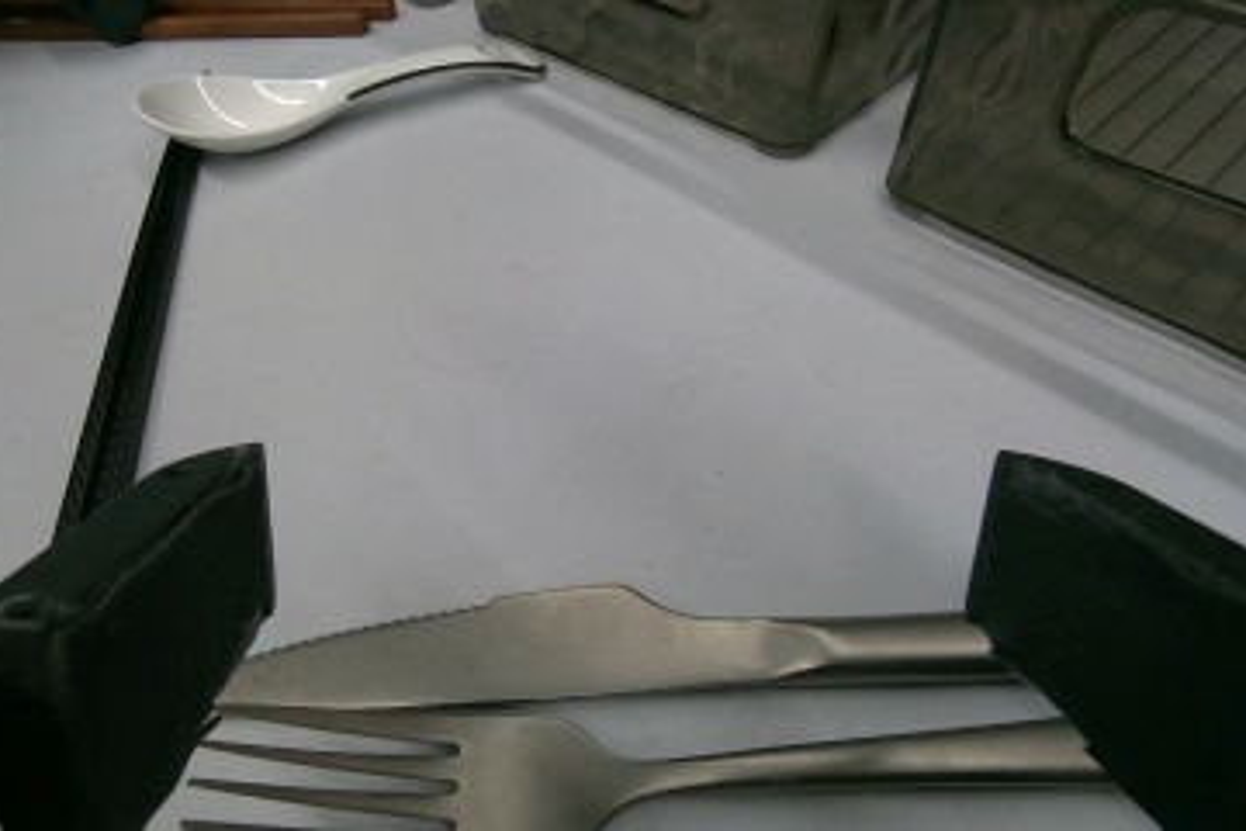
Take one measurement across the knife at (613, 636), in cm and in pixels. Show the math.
True size ≈ 1.9 cm
Edges: (611, 585), (616, 689)
Size in the image = sqrt((616 - 611)^2 + (689 - 585)^2) = 104 px
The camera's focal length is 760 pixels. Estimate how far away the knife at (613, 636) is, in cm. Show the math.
Depth = focal length * true size / size in the image = 760 * 1.9 / 104 = 13.9 cm
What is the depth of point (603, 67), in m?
0.250
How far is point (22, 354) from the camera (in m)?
0.206
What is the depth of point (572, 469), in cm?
16.0
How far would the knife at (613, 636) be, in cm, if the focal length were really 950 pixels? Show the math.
Depth = focal length * true size / size in the image = 950 * 1.9 / 104 = 17.4 cm
